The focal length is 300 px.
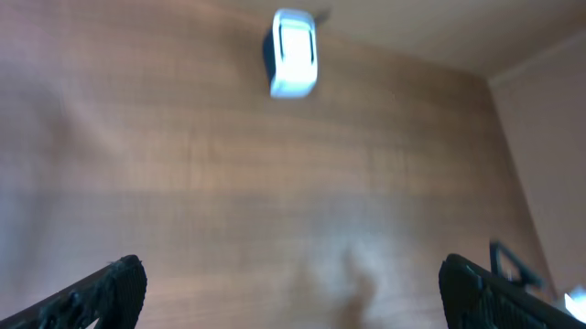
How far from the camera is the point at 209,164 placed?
481 mm

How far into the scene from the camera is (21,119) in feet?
1.271

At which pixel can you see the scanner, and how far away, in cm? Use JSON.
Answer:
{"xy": [293, 53], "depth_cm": 53.2}

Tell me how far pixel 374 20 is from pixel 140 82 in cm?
52.2

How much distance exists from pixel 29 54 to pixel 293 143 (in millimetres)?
415

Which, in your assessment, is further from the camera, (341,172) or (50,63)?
(341,172)

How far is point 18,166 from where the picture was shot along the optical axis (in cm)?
37.2

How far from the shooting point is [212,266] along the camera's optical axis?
44.1 cm

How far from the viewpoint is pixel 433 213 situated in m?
0.679

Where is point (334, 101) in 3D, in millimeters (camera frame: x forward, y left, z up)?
(639, -87, 137)

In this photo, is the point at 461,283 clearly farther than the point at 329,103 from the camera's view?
No

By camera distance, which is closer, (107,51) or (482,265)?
(107,51)

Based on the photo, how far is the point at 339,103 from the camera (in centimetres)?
64.4

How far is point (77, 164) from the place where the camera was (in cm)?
40.0

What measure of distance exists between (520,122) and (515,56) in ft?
0.650

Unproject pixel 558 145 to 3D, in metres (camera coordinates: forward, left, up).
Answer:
(0.822, -0.738, 0.055)

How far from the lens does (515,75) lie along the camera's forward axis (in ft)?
2.977

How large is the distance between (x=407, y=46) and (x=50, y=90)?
30.44 inches
